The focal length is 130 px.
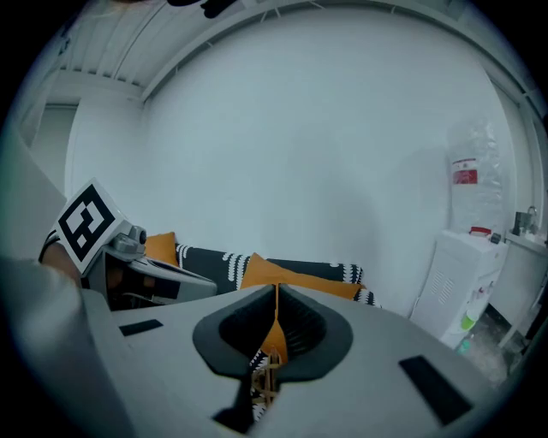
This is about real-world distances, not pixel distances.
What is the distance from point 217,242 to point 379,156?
3.686 ft

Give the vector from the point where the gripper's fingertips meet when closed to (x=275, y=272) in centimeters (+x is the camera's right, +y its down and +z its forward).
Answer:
(0.1, 18.2, 46.8)

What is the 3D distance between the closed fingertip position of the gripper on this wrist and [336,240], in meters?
0.619

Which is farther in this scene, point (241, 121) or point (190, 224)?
point (190, 224)

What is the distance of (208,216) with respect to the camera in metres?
0.903

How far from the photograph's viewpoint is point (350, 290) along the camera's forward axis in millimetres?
405

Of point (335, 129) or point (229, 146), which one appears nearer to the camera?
point (335, 129)

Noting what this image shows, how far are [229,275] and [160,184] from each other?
1249 mm

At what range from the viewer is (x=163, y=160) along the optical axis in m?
1.041

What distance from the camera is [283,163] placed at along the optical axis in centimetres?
65.8

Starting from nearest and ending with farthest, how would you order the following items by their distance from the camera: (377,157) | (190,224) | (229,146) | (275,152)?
1. (377,157)
2. (275,152)
3. (229,146)
4. (190,224)

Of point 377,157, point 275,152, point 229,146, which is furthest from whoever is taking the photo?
point 229,146

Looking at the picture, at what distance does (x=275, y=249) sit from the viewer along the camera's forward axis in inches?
29.85

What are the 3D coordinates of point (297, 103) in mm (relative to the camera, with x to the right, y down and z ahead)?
(114, -647, 562)

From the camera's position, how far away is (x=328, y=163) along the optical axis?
584mm

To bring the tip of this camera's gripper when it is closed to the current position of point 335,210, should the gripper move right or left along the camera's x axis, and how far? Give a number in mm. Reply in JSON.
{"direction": "right", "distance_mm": 298}

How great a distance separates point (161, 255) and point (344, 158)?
1.506 metres

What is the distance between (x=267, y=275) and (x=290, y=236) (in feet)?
0.827

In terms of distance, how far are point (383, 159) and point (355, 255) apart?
50.1cm

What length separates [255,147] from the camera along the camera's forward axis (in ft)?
2.271

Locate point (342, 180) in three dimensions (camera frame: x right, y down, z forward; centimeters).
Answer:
(32.1, -20.1, 57.6)

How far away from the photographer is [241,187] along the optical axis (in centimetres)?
77.1

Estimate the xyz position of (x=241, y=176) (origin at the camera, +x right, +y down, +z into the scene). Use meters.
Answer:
(-0.218, -0.274, 0.758)

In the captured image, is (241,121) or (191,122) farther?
(191,122)

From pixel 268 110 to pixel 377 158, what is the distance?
0.642 metres

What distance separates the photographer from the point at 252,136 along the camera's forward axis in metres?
0.685

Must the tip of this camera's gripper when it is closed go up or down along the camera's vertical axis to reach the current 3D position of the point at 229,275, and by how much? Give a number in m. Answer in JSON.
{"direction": "down", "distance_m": 0.312}
